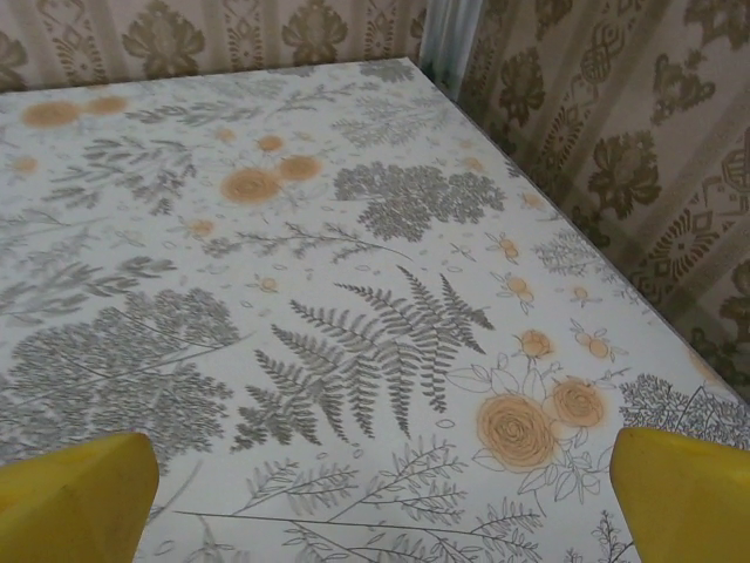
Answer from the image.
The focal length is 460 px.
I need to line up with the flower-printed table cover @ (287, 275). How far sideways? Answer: 55 millimetres left.
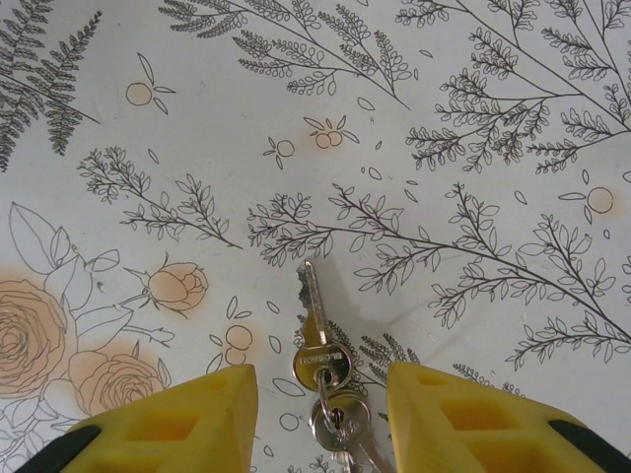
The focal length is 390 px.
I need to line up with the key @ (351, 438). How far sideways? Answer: 10 millimetres right.
